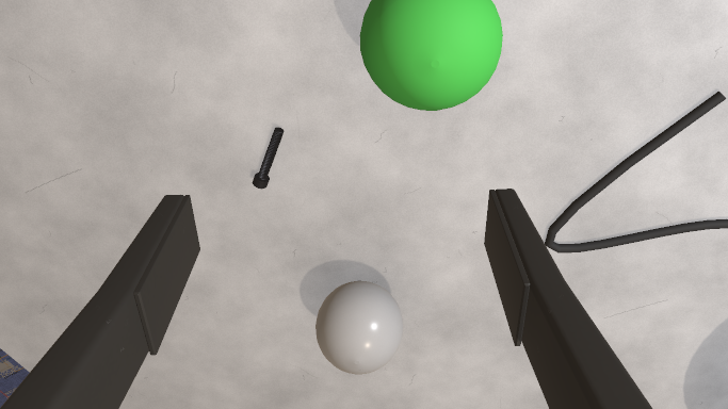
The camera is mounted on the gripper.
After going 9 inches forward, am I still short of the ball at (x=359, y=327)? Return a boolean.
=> false
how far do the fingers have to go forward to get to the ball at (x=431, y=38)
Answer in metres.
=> 0.120 metres ahead.
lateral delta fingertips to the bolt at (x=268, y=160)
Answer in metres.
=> From here, 0.055 metres left.
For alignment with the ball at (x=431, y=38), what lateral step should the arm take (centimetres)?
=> Estimate: 3.3 centimetres right.
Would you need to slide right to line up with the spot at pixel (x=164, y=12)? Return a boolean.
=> false
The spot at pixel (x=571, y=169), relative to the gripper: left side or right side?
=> Right, no doubt.
